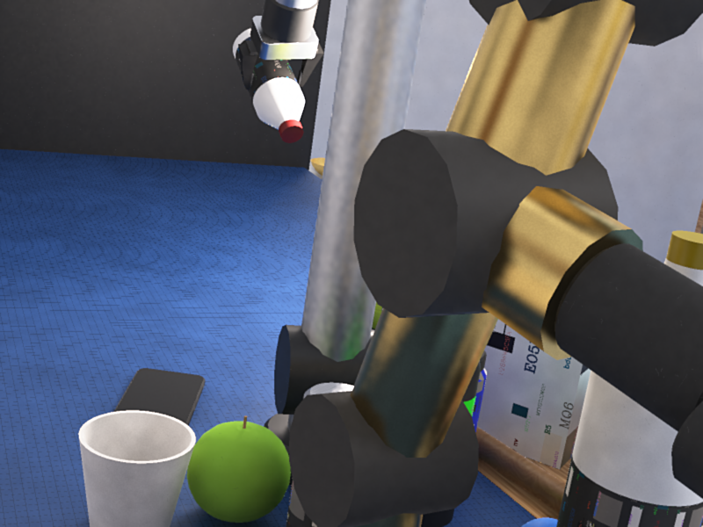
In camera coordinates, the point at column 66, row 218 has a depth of one hundred sixty-one centimetres.
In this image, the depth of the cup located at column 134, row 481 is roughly seventy-four centimetres.
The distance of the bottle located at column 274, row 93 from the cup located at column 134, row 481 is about seventy centimetres.
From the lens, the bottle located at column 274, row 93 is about one hundred thirty-two centimetres away.
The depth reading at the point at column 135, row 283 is one hundred thirty-five centimetres.
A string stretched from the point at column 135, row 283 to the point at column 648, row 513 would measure eighty-eight centimetres.
